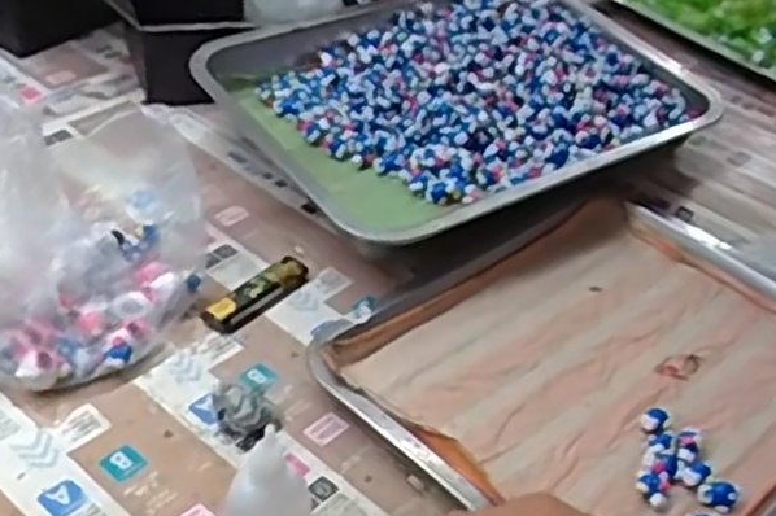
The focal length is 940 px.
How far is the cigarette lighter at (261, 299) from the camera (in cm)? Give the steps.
Endpoints: (208, 326), (304, 263)
Physical size ≈ 7.4 cm
Size in the image = √((304 - 208)² + (326 - 263)²) = 115 px
Distance = focal length × physical size / size in the image = 940 × 7.4 / 115 = 60.5 cm
